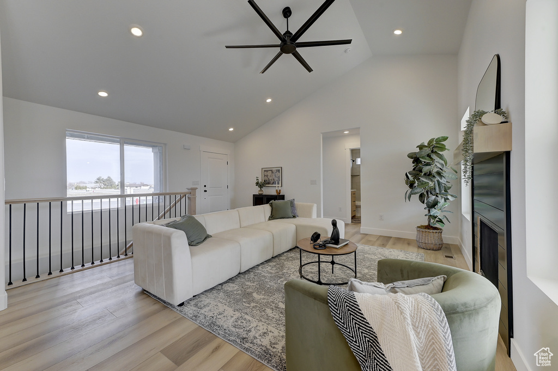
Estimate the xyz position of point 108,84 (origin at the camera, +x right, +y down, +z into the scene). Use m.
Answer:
(-2.73, -1.62, 3.71)

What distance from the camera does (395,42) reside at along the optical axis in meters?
4.11

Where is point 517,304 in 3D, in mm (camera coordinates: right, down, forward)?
(1484, 740, 1441)

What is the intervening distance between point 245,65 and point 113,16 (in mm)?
1998

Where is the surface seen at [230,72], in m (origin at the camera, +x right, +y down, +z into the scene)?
(-0.89, -2.08, 4.26)

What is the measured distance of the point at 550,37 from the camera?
1.29 meters

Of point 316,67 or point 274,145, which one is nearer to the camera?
point 316,67

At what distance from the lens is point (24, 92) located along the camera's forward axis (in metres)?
3.47

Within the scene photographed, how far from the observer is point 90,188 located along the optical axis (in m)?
4.35

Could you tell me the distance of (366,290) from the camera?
1.01m

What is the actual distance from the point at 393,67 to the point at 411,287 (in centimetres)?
495

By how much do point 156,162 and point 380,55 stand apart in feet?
18.0

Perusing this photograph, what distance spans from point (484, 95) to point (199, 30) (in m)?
3.53

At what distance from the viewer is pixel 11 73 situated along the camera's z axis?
3109mm

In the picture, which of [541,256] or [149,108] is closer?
[541,256]

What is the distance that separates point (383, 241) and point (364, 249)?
73 centimetres

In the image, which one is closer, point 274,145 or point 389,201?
point 389,201

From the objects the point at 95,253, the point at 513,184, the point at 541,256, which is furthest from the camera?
the point at 95,253

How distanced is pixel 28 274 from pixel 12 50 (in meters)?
3.27

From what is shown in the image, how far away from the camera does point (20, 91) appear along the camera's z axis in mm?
3428

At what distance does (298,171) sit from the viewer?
6012 millimetres

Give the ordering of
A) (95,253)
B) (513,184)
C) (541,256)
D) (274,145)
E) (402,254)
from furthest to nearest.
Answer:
(274,145) → (95,253) → (402,254) → (513,184) → (541,256)

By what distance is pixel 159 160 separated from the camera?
5.52 meters
